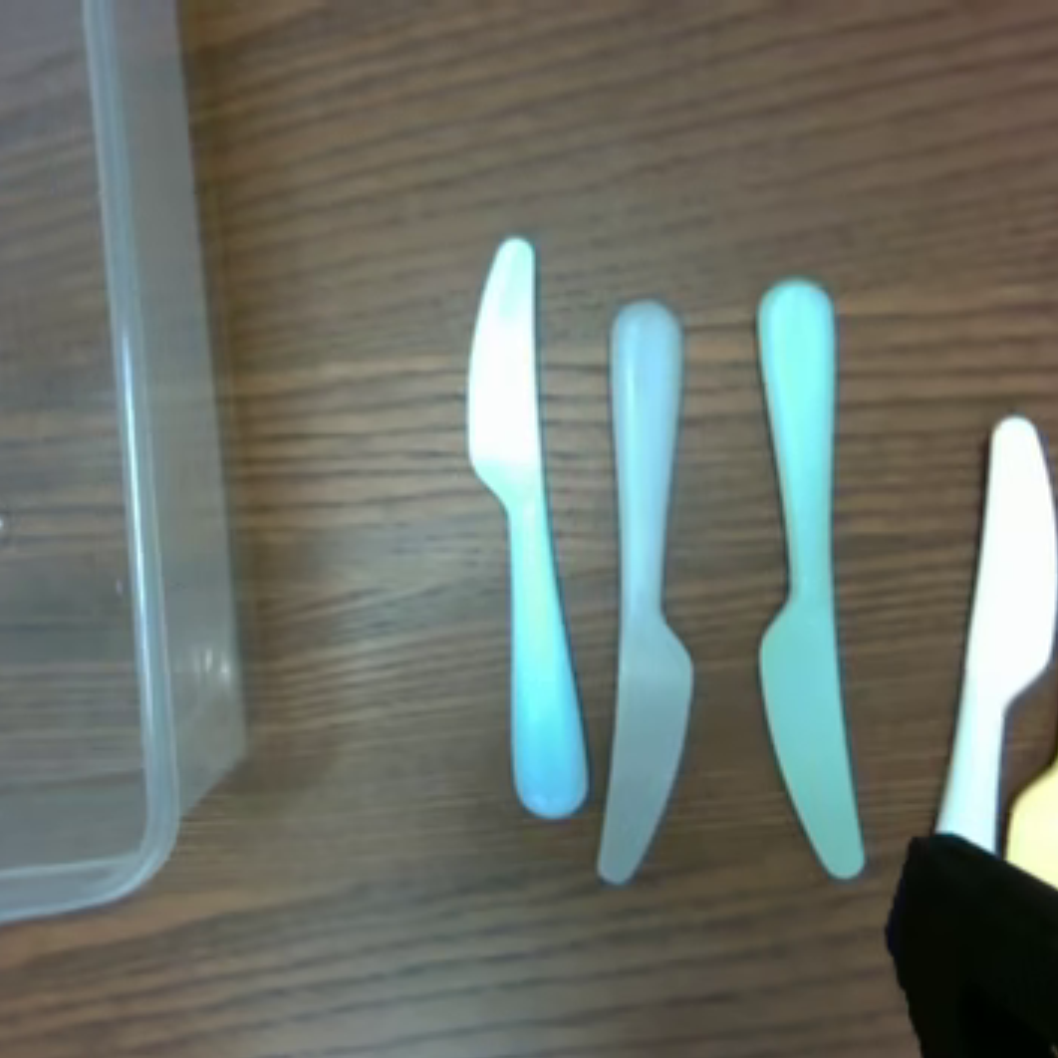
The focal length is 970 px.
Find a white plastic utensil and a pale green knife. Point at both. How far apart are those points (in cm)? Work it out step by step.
White plastic utensil: at (1014, 593), depth: about 28.0 cm
Pale green knife: at (796, 309), depth: about 29.0 cm
Gap in the image plane: about 10.4 cm
Depth gap = 29.0 - 28.0 = 1.0 cm
Distance = sqrt(gap in the image plane^2 + depth gap^2) = sqrt(10.4^2 + 1.0^2) = 10.4 cm
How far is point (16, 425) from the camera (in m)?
0.323
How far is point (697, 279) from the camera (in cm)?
29.7
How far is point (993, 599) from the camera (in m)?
0.281
